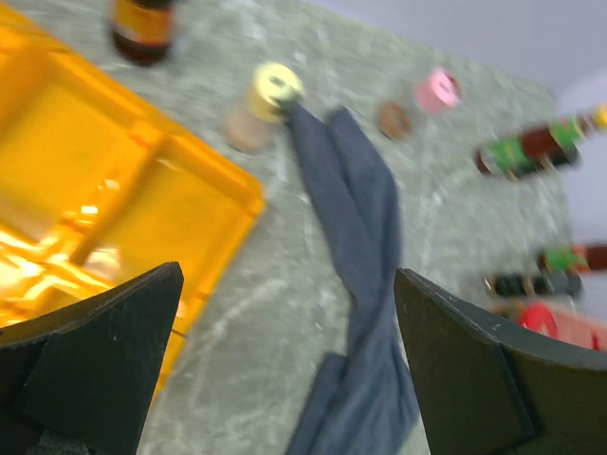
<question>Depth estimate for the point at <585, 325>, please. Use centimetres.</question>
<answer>About 58.1 cm.</answer>
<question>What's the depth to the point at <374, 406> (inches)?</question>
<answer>About 17.7 in.</answer>
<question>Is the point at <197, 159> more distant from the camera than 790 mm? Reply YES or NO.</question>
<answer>NO.</answer>
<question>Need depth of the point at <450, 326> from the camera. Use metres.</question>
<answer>About 0.093 m.</answer>
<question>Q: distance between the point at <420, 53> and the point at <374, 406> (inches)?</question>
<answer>About 21.6 in.</answer>
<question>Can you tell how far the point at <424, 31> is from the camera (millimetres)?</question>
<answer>About 604 mm.</answer>
